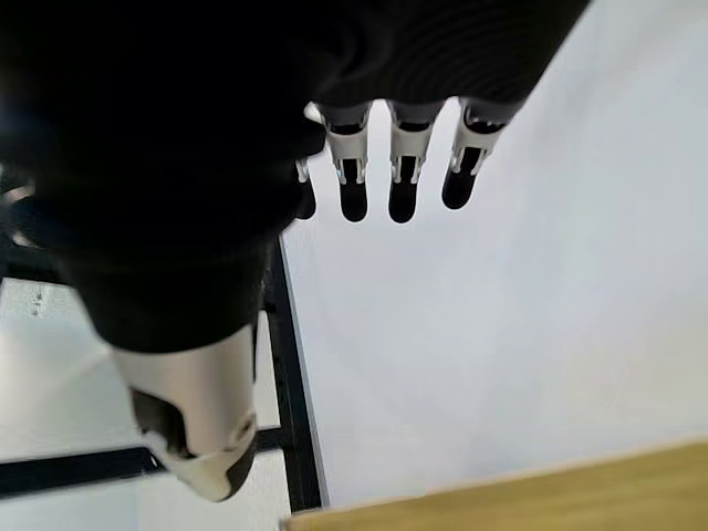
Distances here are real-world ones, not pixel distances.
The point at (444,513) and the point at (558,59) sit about 349mm from each other.
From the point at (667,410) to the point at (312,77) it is 248mm.
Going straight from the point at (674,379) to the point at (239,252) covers 245mm.
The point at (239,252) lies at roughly 61mm from the camera.
